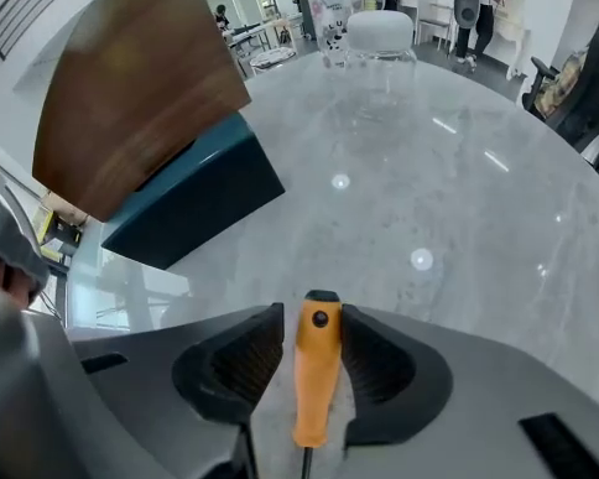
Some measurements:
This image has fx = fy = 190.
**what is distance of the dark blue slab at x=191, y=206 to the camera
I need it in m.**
0.138 meters

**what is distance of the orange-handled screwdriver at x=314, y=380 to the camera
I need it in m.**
0.111 meters

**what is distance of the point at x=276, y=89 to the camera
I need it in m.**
0.260 meters

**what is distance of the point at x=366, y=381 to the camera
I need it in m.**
0.079 meters

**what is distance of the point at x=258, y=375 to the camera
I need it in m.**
0.084 meters

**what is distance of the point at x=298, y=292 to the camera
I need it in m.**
0.136 meters

